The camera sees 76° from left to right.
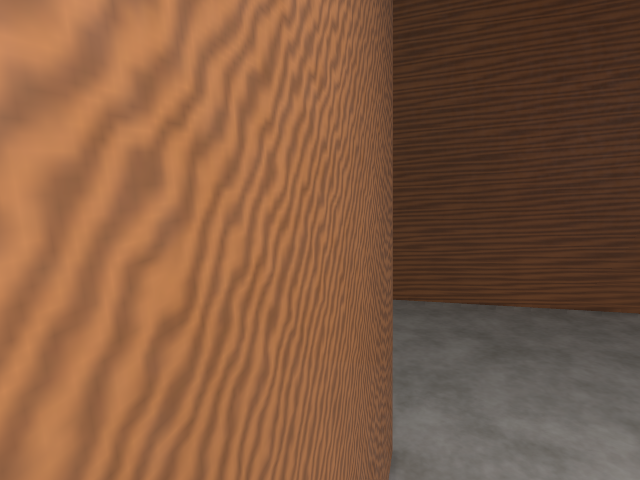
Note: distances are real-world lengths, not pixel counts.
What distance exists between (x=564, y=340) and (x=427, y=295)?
126.0 centimetres

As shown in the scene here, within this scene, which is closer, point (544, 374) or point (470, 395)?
point (470, 395)

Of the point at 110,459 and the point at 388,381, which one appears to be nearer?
the point at 110,459

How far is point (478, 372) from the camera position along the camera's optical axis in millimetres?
2739

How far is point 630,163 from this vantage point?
344.2 centimetres

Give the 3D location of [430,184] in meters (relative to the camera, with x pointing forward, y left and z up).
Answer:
(3.895, -1.048, 0.527)

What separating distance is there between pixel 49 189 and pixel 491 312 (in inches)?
158.85

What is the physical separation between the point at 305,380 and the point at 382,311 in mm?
944

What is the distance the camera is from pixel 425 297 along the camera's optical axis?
161.99 inches

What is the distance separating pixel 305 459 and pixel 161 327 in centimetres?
41.6

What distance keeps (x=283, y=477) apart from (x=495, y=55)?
12.839 feet

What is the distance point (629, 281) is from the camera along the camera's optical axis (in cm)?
361.2

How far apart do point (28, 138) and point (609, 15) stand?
4329 millimetres

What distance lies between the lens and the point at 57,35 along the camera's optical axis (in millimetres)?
188

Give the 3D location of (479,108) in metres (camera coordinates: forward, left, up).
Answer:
(3.662, -1.423, 1.173)

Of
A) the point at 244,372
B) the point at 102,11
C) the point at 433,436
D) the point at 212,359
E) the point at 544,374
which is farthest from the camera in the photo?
the point at 544,374

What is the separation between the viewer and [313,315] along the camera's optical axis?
610mm

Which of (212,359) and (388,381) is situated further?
(388,381)

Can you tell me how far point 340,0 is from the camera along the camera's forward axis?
742mm

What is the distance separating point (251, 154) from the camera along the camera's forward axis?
1.284 ft

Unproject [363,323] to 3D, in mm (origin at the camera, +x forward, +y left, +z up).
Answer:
(1068, -113, -217)

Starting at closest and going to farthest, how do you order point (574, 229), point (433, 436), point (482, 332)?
point (433, 436) < point (482, 332) < point (574, 229)

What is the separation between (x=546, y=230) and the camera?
370.8 cm
